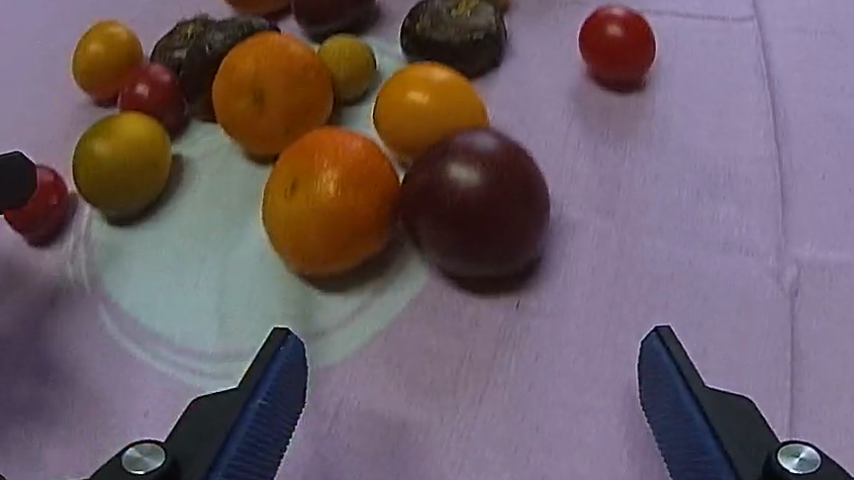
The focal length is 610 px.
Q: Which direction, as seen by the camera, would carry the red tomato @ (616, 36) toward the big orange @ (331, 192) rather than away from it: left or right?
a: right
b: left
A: b
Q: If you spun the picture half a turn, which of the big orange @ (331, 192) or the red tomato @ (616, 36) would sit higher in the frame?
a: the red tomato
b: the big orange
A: b
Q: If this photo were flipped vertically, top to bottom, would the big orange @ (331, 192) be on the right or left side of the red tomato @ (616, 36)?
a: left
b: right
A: a
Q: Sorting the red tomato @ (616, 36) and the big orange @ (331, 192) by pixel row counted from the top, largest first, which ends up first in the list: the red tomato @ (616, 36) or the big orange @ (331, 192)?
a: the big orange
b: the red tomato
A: a
